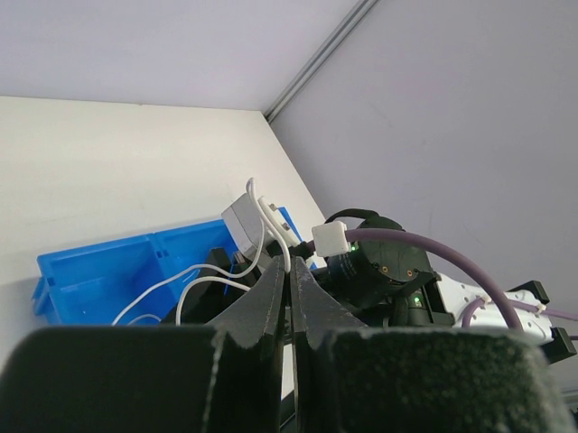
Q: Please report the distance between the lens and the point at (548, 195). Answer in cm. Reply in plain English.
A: Its depth is about 74.1 cm.
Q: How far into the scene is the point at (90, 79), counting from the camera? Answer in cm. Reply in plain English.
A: Looks like 68.0 cm.
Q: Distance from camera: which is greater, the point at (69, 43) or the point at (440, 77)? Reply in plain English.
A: It would be the point at (440, 77).
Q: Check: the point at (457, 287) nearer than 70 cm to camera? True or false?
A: true
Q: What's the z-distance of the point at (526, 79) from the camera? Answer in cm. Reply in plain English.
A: Looks like 72.4 cm.
